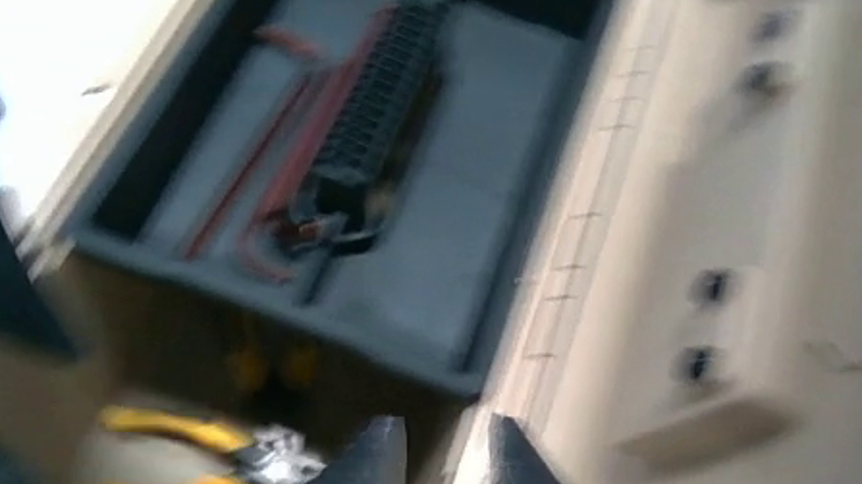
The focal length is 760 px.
Question: Which vertical line of a 3x3 composition grid lies farther from the tan toolbox seen at column 739, row 340: left or right?
Answer: left

Question: Which direction, left or right, in the camera's frame, would you tell someone to slide the gripper so it sits level with the pliers seen at column 269, row 459 side to side?
Answer: left

Question: If a pan meant to centre the tan toolbox seen at column 739, row 340 went the wrong way, which edge of the view would the tan toolbox seen at column 739, row 340 drift toward, left or right?
Answer: right

